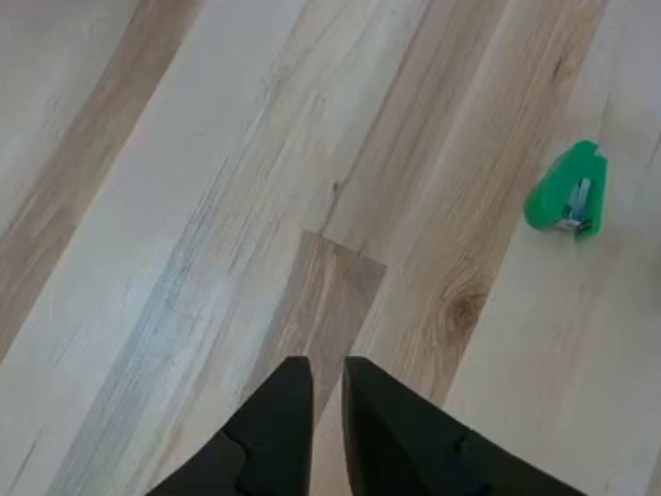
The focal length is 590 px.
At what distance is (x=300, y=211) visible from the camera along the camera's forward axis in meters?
0.26

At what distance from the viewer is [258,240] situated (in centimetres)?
25.7

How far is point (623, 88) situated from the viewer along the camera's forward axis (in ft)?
0.95

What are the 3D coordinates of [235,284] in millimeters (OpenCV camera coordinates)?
(-42, 16, 252)

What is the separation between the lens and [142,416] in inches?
9.23

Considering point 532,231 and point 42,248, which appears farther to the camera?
point 532,231

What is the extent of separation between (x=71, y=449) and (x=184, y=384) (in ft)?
0.17

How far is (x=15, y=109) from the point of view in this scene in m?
0.26

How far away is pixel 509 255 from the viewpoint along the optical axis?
0.869 feet

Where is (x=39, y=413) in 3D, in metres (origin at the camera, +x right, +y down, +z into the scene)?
(-0.121, 0.069, 0.231)

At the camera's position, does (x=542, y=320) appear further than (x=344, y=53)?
No

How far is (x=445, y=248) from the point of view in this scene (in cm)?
26.4

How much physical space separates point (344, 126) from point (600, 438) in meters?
0.17

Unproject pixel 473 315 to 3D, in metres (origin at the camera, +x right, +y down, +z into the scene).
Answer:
(0.060, 0.029, 0.257)

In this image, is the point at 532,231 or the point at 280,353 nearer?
the point at 280,353

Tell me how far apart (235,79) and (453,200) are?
11.5cm

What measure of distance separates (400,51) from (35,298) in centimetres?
20.1

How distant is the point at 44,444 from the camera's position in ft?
0.75

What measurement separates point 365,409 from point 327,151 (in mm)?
197

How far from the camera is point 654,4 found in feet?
0.99

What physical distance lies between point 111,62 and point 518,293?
21.3 centimetres
